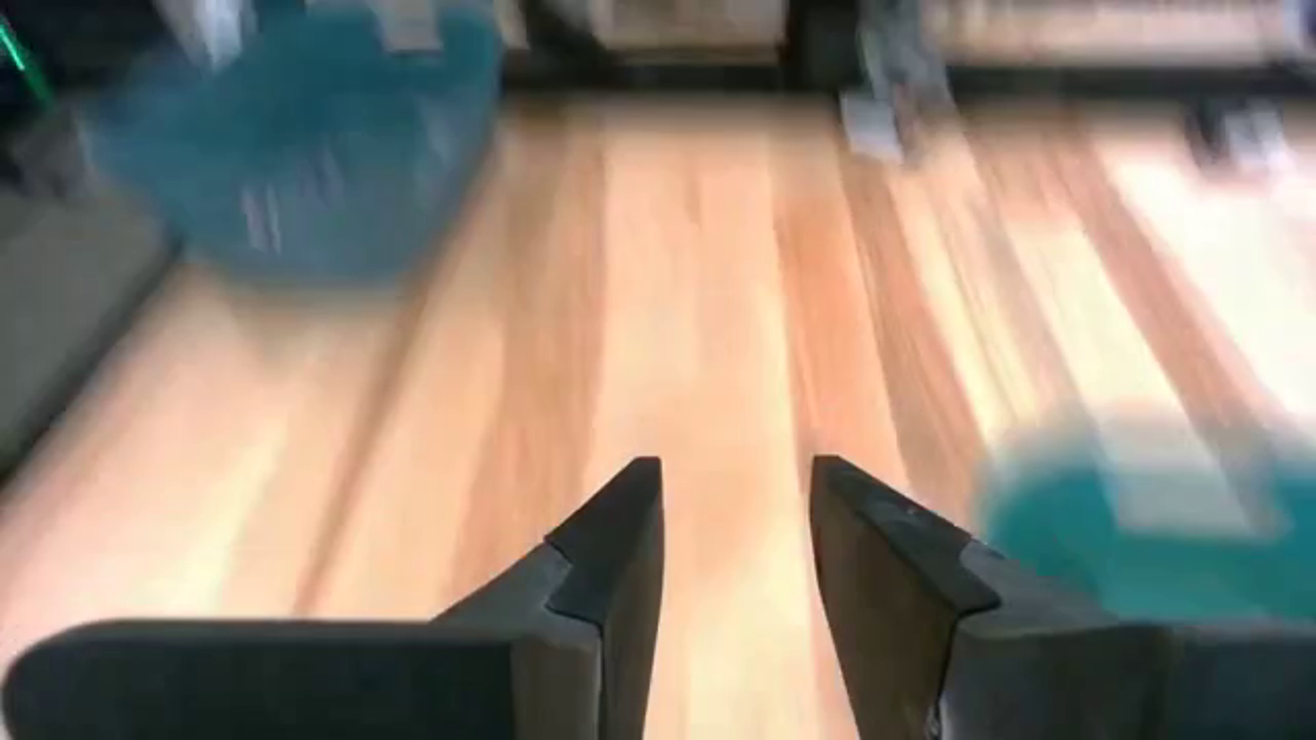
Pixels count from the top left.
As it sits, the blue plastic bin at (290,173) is eight centimetres tall.
